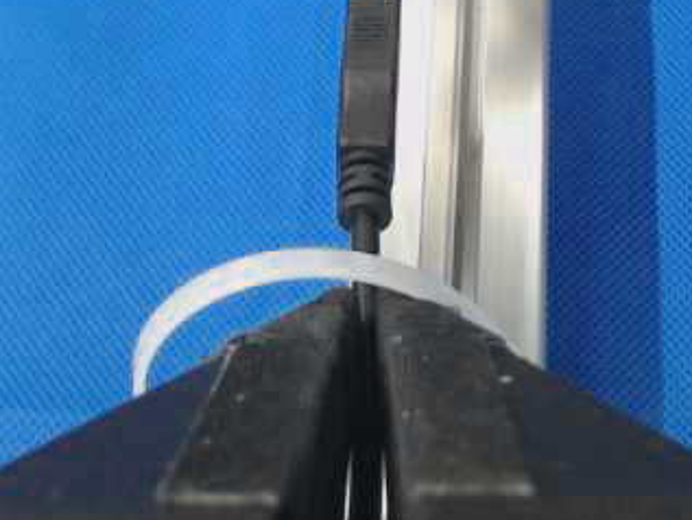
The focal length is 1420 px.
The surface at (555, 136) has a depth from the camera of 256mm.
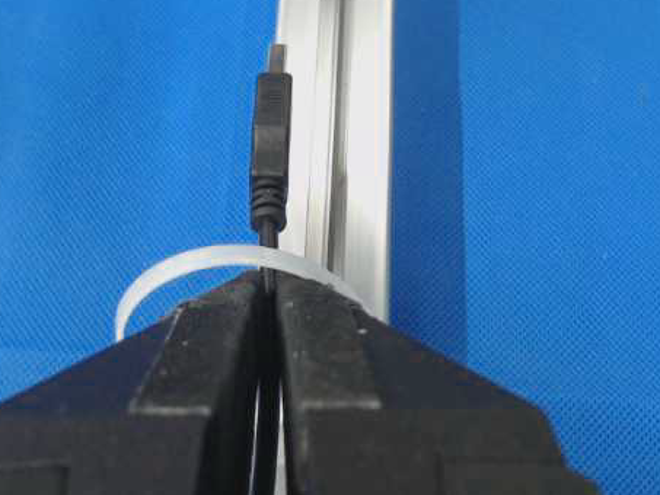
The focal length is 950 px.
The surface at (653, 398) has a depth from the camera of 233mm.
